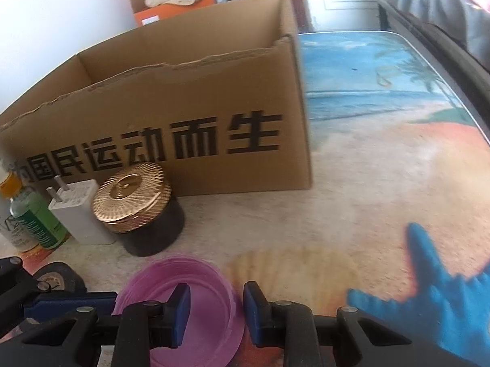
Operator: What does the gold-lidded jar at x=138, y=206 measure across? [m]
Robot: 0.047 metres.
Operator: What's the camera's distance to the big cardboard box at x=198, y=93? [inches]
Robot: 6.3 inches.
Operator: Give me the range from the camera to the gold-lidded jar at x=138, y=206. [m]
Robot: 0.180 metres.
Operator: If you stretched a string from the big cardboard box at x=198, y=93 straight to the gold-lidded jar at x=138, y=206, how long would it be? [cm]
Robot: 7.6 centimetres.
